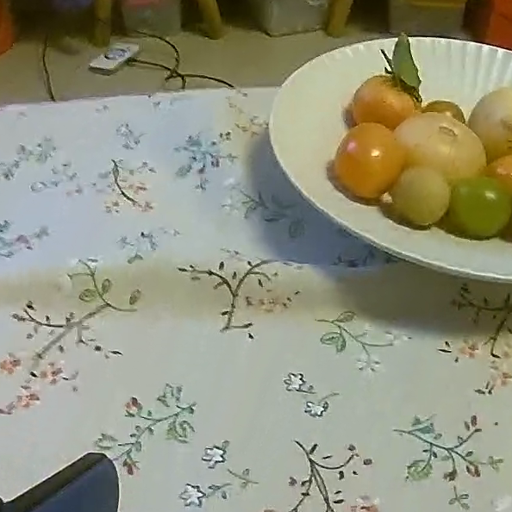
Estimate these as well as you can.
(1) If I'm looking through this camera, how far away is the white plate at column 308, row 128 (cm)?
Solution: 32.3 cm
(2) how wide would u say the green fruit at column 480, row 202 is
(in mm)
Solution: 29 mm
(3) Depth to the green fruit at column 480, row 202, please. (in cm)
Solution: 28.6 cm
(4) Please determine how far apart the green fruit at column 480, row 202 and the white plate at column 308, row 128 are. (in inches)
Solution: 3.9 in
